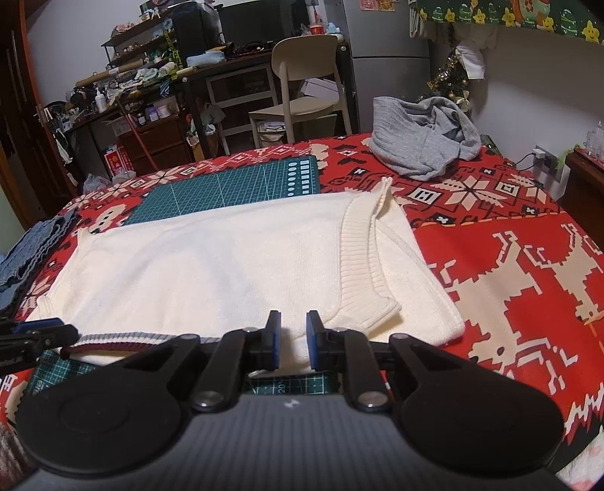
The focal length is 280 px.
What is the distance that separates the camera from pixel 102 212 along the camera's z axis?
0.443 m

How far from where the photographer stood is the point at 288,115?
1.001 metres

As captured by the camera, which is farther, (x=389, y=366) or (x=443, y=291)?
(x=443, y=291)

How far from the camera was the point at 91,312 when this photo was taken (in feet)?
0.711

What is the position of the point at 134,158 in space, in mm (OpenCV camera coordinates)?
(-1105, -647, 1697)

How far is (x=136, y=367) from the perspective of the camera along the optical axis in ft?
0.211

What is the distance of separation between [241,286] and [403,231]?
14.9 cm

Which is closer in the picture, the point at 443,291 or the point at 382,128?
the point at 443,291

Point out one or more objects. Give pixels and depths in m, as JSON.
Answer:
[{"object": "ribbed hem", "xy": [359, 264], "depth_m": 0.205}]

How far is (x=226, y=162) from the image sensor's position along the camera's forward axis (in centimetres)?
50.2

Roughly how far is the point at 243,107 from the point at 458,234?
187.8 cm

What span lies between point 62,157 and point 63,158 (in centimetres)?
1.8

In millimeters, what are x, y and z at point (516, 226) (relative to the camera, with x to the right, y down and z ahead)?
(233, -24, 219)

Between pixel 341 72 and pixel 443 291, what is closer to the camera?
pixel 443 291

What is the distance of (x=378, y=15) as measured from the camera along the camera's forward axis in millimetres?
1092

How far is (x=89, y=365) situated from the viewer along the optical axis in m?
0.176

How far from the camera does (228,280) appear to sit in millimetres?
220

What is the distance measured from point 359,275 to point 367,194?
11.2cm
